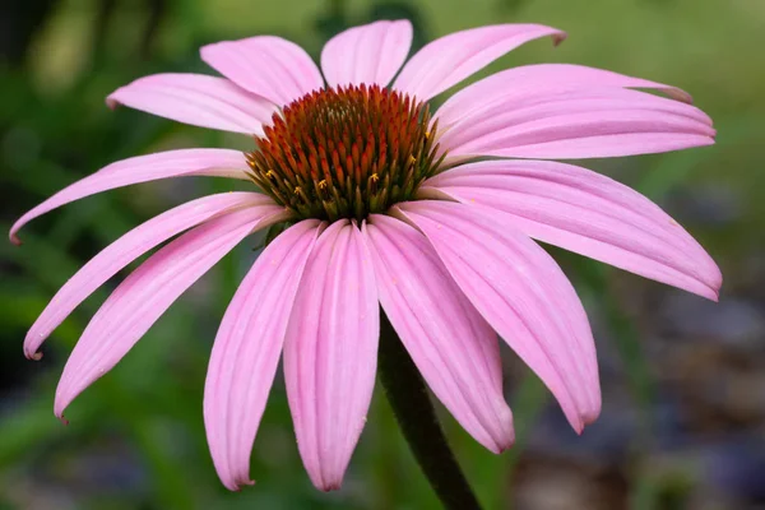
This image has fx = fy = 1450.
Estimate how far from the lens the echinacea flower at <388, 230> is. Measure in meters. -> Looks like 0.222 m.
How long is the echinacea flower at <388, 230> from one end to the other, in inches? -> That's around 4.1 in.
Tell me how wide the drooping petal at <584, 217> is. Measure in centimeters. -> About 1.2 cm across.
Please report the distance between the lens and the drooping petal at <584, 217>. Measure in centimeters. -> It's about 21.1 cm away.
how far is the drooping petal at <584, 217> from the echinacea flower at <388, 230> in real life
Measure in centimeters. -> 3.1 cm or so.
